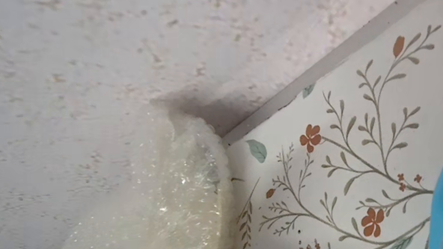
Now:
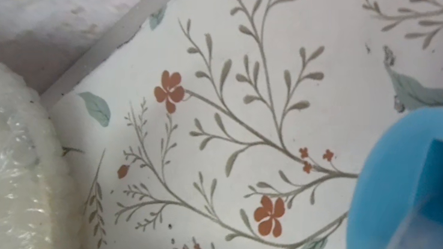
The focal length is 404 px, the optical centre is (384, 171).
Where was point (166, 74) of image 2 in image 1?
[309, 126]
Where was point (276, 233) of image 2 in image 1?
[376, 234]
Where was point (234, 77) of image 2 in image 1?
[357, 128]
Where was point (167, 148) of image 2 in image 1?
[304, 176]
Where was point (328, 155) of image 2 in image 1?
[418, 178]
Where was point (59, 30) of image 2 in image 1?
[237, 100]
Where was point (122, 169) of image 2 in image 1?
[270, 192]
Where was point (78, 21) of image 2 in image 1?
[250, 94]
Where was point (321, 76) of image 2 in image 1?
[416, 125]
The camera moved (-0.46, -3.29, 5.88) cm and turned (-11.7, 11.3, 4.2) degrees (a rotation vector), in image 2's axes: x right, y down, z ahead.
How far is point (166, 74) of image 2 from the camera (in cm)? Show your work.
Match in image 1: (309, 126)
Lens distortion: small, but non-square pixels can throw off triangulation
Depth: about 18.2 cm
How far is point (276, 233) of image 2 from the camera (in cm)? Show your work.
Match in image 1: (376, 234)
Lens distortion: small
Without the rotation = (376, 234) rotated by (11.7, -11.3, -4.2) degrees = (297, 155)
Parallax in y = 155 - 233 = -78 px
Pixels from centre = 155 - 171 = -16 px
Depth = (focal length * move down - pixels from centre * move ahead) / parallax = (404 * (-3.29) - (-16) * 5.88) / (-78) = (-1329.16 - (-94.08)) / (-78) = -1235.08 / (-78) = 15.8 cm
